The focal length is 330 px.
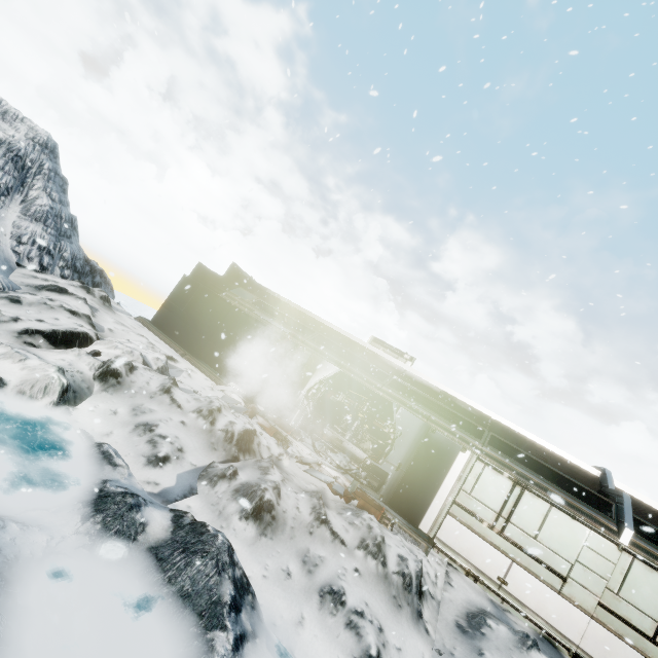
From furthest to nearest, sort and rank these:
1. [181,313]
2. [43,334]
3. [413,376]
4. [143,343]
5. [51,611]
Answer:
1. [181,313]
2. [413,376]
3. [143,343]
4. [43,334]
5. [51,611]

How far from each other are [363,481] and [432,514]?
7.53 feet

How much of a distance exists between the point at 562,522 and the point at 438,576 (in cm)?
356

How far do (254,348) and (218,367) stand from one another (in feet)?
5.70

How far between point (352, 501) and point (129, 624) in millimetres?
6336

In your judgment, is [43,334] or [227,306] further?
[227,306]

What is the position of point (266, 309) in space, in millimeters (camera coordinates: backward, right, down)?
(-20500, -3876, -1185)

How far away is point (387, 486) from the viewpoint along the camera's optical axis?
9969 millimetres

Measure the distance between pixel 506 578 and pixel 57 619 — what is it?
962 cm

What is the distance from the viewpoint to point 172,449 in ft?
22.3

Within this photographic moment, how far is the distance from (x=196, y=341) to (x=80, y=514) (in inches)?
398

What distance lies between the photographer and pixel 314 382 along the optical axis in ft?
37.7

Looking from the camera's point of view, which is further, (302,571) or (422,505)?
(422,505)

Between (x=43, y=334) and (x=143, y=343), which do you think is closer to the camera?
(x=43, y=334)

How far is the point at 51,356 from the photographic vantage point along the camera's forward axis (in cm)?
755

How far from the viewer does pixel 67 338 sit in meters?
8.48

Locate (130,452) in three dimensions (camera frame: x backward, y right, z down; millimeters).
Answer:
(-6379, -3857, 2402)

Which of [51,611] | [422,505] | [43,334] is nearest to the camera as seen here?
[51,611]

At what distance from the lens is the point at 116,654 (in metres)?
3.55

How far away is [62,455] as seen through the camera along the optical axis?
5.76m

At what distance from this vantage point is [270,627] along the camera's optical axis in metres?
4.79

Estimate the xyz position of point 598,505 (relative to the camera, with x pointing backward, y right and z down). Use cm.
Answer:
(-999, 820, 536)

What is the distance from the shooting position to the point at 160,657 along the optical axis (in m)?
3.70
